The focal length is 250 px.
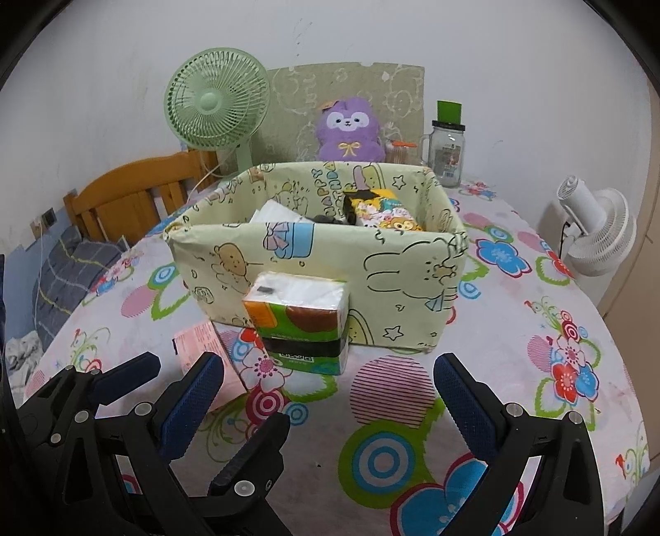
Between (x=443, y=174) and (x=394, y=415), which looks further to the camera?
(x=443, y=174)

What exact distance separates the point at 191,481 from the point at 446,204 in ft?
0.798

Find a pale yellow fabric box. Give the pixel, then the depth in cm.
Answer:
(314, 272), 14.2 cm

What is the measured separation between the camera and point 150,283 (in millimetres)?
269

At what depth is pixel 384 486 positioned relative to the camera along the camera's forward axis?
10.5 centimetres

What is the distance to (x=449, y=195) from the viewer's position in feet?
1.416

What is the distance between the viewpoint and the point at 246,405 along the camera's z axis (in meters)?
0.152

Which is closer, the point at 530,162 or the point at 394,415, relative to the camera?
the point at 394,415

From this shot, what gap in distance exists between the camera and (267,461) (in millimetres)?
81

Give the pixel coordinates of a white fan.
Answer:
[598,231]

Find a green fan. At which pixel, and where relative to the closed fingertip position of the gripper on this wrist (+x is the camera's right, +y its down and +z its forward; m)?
(217, 103), offset (-0.194, -0.349, 0.202)

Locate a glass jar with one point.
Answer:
(448, 149)

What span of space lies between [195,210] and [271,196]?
11.6 centimetres

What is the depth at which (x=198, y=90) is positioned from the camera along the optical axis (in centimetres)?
31.3

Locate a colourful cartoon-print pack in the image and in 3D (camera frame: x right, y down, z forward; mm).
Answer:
(386, 212), at (47, -56, 197)

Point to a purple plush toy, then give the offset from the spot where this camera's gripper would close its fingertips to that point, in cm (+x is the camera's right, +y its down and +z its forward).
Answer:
(351, 130), offset (4.6, -34.7, 32.2)

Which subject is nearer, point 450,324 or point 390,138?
point 450,324

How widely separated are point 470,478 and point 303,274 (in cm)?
16.2

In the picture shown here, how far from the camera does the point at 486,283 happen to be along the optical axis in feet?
0.752

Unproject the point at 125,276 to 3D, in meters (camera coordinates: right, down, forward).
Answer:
(-0.297, -0.010, 0.286)

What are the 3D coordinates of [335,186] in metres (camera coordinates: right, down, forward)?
(0.008, -0.100, 0.254)

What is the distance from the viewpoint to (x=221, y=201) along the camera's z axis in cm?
20.5

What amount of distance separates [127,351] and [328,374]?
19.7 cm
